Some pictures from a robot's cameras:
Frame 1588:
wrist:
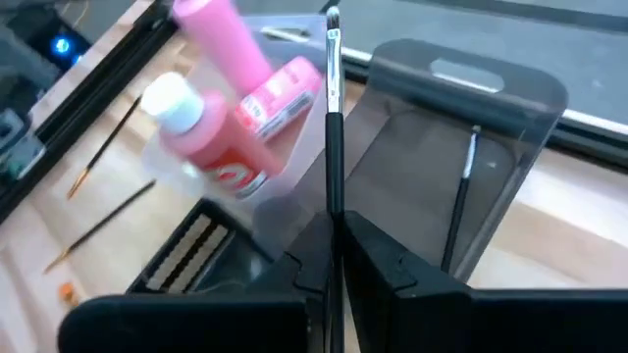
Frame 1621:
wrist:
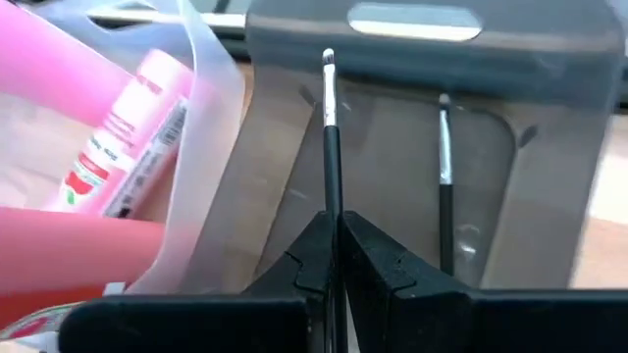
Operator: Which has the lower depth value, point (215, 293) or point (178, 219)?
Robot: Point (178, 219)
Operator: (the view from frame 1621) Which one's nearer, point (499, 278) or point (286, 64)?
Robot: Point (499, 278)
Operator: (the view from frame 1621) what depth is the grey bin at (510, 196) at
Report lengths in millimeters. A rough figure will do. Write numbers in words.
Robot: One hundred sixty-two millimetres
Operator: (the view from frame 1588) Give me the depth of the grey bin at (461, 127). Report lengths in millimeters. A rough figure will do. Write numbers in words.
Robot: Two hundred ninety millimetres
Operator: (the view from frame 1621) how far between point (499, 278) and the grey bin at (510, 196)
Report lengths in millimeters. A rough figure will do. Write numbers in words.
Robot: Forty-one millimetres
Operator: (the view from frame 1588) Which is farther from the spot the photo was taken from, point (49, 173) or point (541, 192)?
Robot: Point (49, 173)
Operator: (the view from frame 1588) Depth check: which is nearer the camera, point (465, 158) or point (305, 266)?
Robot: Point (305, 266)
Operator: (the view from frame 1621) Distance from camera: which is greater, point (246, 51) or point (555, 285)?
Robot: Point (246, 51)
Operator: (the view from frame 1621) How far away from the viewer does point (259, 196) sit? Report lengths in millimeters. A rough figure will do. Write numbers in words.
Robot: Two hundred twelve millimetres
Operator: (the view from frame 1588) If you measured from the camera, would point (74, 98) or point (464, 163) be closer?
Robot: Point (464, 163)
